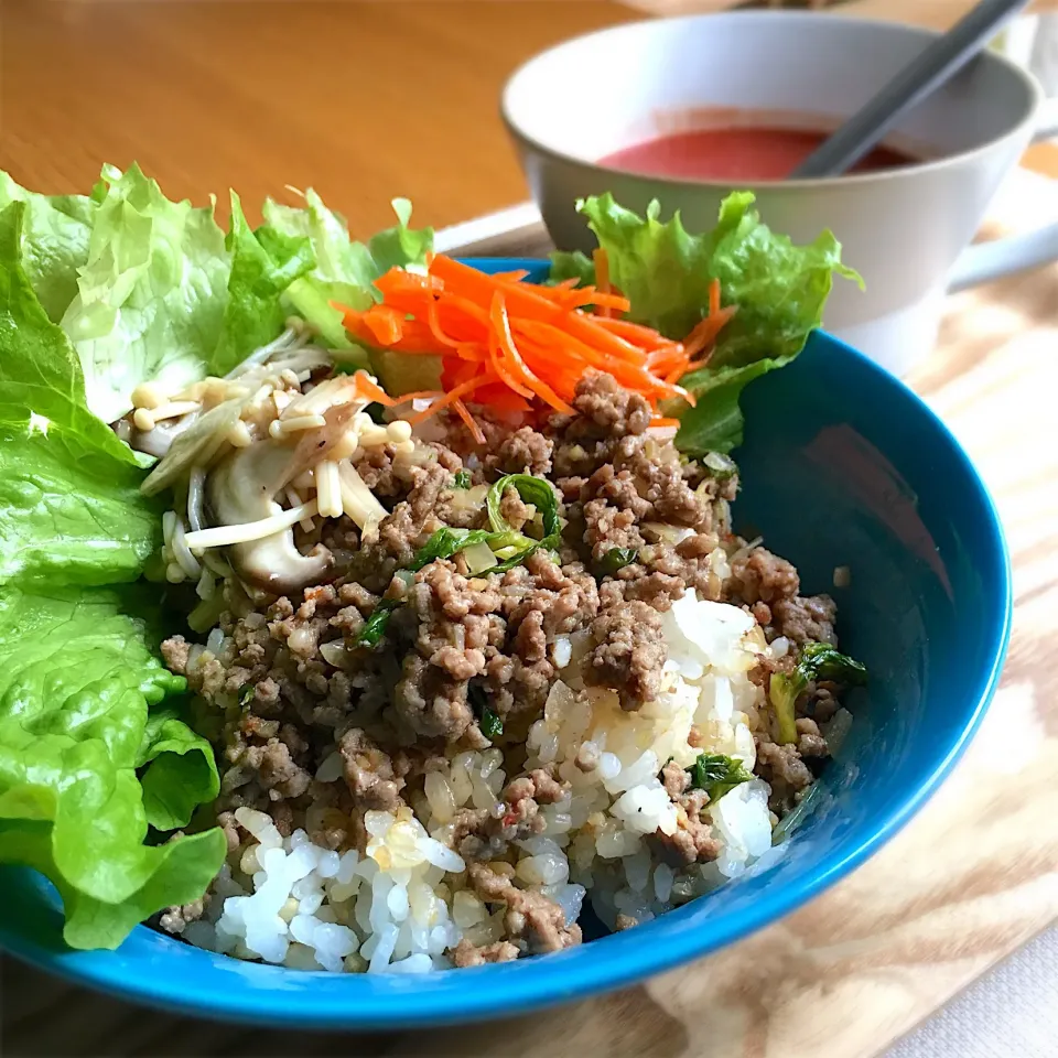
Determine whether the green lettuce leaf at <684, 289> is narrower than 0.1 m. Return a boolean. Answer: True
Compute the depth of the cooked minced meat at <492, 654> in camera coordinates. No need to be exact. Answer: About 0.25 m.
What's the range from the camera to the green lettuce leaf at <684, 289>? No need to be exact. Answer: About 0.32 m.
